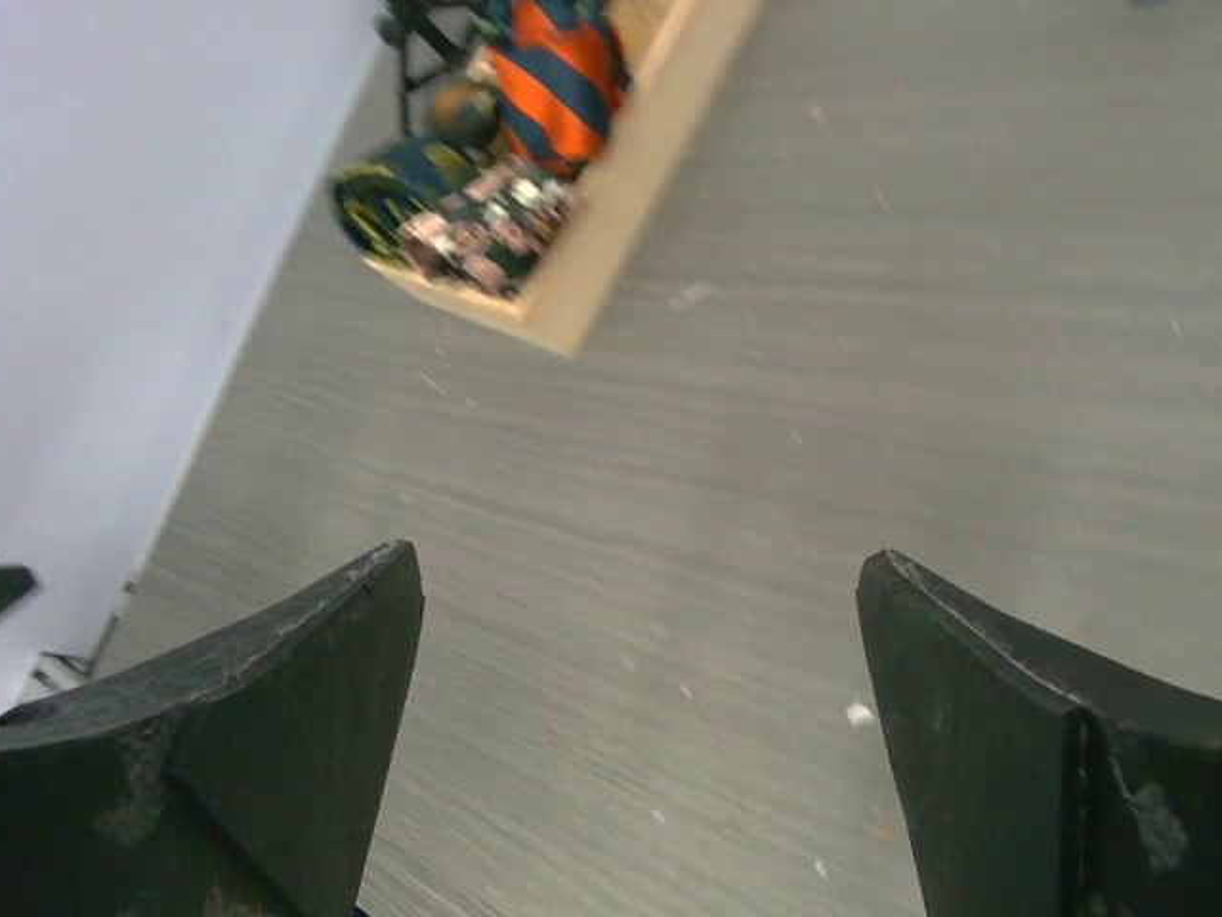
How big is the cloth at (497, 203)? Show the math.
Physical size ≈ 8.3 cm
Edge pixels: (445, 280), (527, 160)
Size in pixels = sqrt((527 - 445)^2 + (280 - 160)^2) = 145 px
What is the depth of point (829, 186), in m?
0.440
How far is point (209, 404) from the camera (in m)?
0.693
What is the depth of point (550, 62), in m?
0.435
